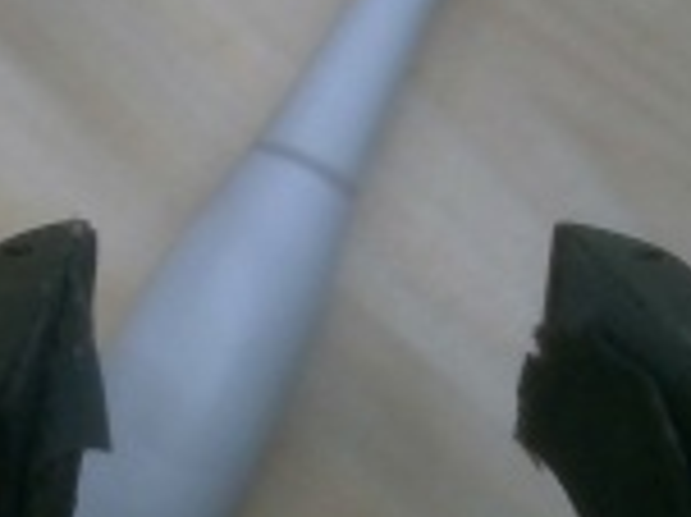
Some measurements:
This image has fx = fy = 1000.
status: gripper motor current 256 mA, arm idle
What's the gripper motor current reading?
256 mA
Camera-to-point column 244, row 144 range?
Estimated at 6.0 inches.
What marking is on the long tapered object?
A thin dark line across it
What depth does the camera see point column 295, row 276 at?
Somewhere near 5.8 inches.
At what distance from the camera does the point seen at column 336, row 116 appear?
Depth: 6.0 inches.
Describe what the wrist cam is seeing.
A long, smooth, pale blue-grey object that narrows toward the top lies diagonally across a light wood-look surface. Two dark gripper jaws poke in from the left and right, and the one on the right has a ragged edge. The image is pretty blurry.
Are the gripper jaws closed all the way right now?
No, there's a wide gap between them.
From where this photo was taken, how far away is point column 157, row 148?
Maybe 5.9 inches.
